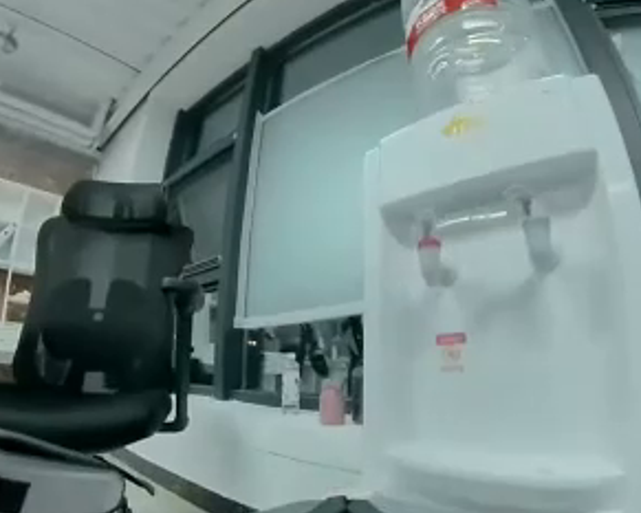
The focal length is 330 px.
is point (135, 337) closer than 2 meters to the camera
Yep.

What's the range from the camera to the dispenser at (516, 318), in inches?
The camera sees the dispenser at (516, 318) at a depth of 11.5 inches.

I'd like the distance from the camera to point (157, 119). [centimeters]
Point (157, 119) sits 257.9 centimeters from the camera.

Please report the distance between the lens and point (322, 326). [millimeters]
In camera coordinates, point (322, 326) has a depth of 1370 millimeters.

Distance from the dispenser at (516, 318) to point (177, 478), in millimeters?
The real-world distance between point (177, 478) and the dispenser at (516, 318) is approximately 1382 millimeters.

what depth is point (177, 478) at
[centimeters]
Point (177, 478) has a depth from the camera of 109.2 centimeters.

